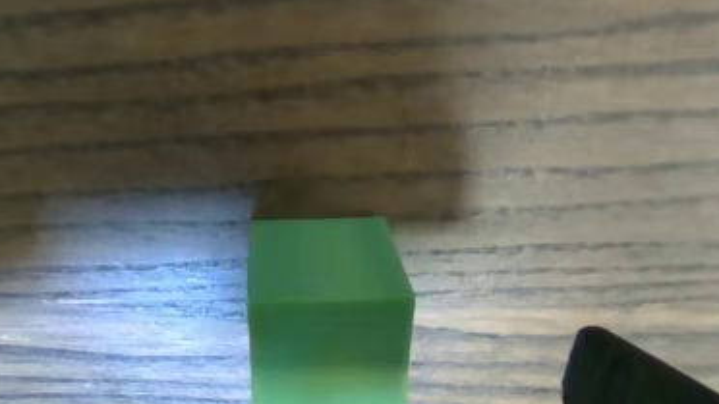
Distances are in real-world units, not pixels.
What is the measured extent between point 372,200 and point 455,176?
0.017 metres

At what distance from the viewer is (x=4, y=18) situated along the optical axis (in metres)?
0.100

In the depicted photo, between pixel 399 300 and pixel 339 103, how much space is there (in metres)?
0.038

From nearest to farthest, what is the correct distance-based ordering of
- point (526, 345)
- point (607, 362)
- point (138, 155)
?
point (607, 362), point (138, 155), point (526, 345)

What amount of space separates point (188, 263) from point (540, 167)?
0.072 meters

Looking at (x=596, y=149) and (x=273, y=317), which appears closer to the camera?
(x=273, y=317)

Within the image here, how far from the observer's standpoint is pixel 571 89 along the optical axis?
123mm

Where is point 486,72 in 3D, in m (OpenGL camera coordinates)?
(0.023, 0.024, -0.119)

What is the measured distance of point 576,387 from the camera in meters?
0.102

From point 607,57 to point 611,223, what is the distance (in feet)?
0.116

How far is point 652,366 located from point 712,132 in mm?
64

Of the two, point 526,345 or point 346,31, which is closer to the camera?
point 346,31

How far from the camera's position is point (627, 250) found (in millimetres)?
141

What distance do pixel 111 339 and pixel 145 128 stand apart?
0.048 m

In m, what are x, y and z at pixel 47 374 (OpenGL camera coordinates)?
(-0.067, -0.037, -0.131)

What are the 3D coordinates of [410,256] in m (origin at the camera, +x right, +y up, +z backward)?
(0.010, -0.011, -0.132)

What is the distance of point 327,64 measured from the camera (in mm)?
112

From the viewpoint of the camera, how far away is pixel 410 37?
0.113m

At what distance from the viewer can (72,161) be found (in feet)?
0.370

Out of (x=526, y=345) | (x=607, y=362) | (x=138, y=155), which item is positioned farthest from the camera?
(x=526, y=345)

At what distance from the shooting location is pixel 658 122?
0.129m

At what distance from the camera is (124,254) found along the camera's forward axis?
0.402ft

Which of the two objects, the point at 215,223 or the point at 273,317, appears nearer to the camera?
the point at 273,317
